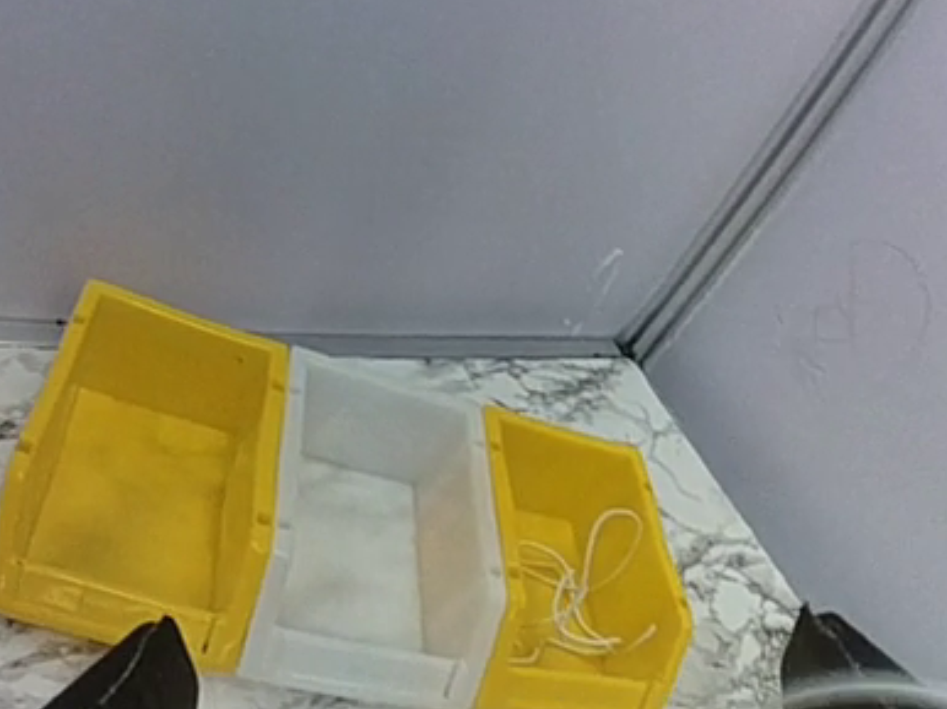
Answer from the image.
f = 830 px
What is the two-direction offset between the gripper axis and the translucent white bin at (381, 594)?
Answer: Left by 59 mm, down by 278 mm.
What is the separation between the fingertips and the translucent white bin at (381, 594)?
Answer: 381 mm.
